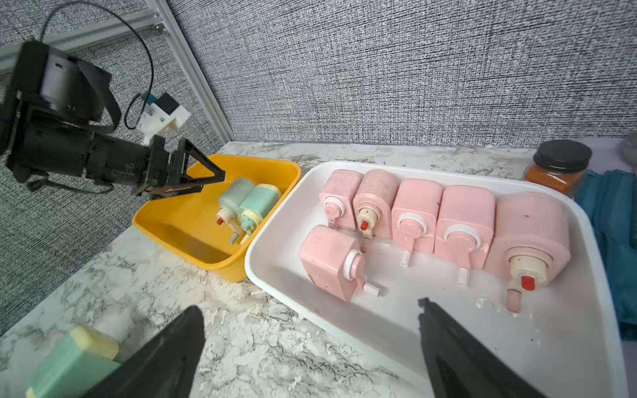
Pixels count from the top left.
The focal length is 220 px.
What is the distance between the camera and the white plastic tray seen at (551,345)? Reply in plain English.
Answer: About 21.6 centimetres.
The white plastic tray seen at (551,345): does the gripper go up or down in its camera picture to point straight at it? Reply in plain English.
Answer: Go down.
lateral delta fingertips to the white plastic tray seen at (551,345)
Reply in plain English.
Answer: Close to 23.3 centimetres to the right.
